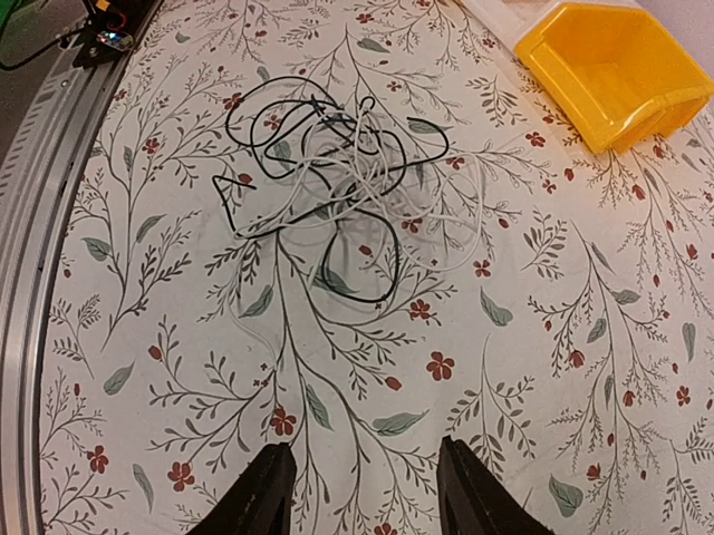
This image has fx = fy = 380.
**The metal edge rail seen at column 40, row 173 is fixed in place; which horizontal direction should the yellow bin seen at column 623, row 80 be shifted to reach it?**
Left.

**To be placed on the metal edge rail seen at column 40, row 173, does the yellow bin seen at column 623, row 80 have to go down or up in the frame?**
Down.

